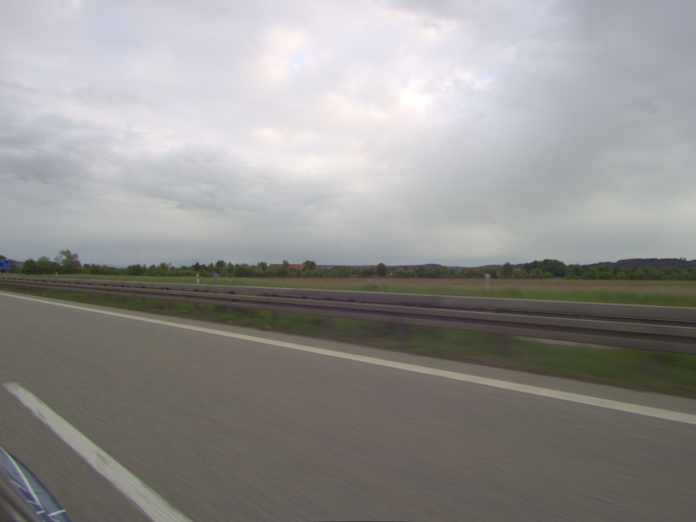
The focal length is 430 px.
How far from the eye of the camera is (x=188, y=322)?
39.6 feet

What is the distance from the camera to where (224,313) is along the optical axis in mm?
13150

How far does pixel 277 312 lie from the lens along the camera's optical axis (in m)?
10.3

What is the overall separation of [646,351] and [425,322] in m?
3.24

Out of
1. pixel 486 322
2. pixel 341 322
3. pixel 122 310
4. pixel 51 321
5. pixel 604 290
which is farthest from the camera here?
pixel 604 290

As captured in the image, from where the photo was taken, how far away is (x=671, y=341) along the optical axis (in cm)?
507

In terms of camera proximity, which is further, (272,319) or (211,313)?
(211,313)

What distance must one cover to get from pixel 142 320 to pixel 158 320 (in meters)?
0.55

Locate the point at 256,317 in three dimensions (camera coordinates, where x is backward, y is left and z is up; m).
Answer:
(-11.15, 2.31, -1.40)

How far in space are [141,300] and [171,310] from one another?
391cm

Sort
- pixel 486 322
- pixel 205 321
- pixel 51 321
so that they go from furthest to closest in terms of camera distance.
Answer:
1. pixel 51 321
2. pixel 205 321
3. pixel 486 322

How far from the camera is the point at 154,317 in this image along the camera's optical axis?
13211mm

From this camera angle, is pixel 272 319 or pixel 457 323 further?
pixel 272 319

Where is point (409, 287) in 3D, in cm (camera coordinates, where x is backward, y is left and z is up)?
(-2782, -396, -165)

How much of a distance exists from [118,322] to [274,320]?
443cm

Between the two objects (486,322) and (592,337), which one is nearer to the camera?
(592,337)

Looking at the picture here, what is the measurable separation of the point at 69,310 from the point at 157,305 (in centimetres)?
297

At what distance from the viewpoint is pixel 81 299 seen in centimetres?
2135

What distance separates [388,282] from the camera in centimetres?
3093

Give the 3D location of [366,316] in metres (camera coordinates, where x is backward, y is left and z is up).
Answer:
(-8.37, -0.37, -1.03)

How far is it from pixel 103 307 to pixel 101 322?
5.39m

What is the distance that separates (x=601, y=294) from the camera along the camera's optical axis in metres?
20.7

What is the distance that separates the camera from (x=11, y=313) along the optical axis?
607 inches
